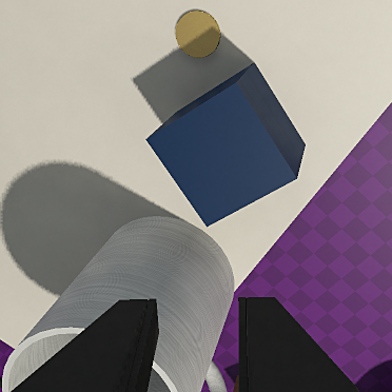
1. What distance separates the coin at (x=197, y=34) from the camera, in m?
0.294
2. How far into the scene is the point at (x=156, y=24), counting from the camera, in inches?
11.8
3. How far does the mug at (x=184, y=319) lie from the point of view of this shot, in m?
0.274
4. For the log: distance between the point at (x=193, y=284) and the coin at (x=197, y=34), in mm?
129
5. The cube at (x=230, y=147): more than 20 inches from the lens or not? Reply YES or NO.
NO
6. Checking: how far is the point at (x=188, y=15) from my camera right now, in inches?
11.5
